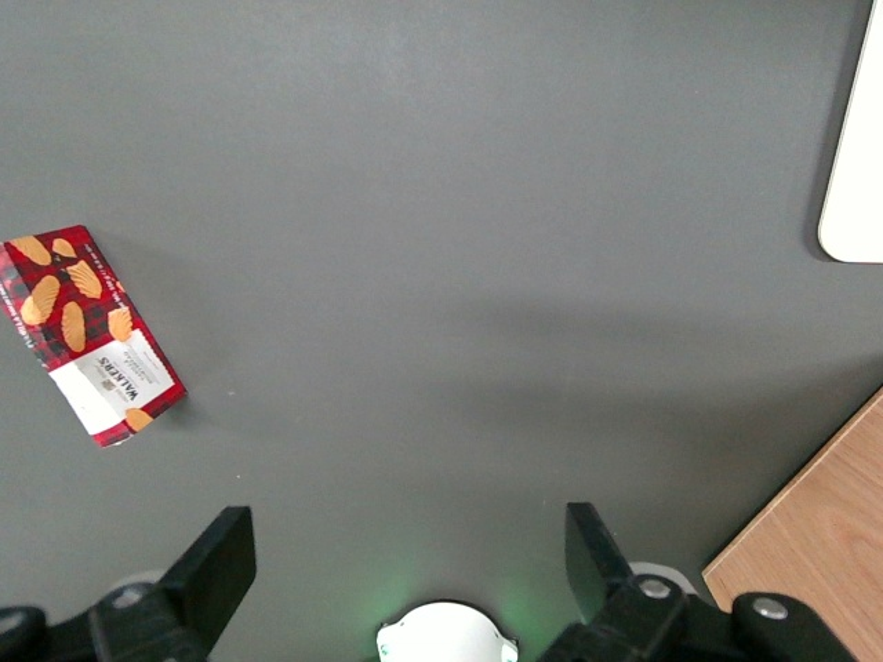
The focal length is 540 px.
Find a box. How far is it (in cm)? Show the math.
Pixel: (86, 334)
Edges: (23, 236), (144, 427)
Apparent size = √((144 − 23)² + (427 − 236)²) = 226 px
Physical size ≈ 21.1 cm
Distance = focal length × physical size / apparent size = 540 × 21.1 / 226 = 50.4 cm
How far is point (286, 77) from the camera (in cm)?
50.5
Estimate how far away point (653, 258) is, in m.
0.538
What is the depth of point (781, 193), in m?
0.511
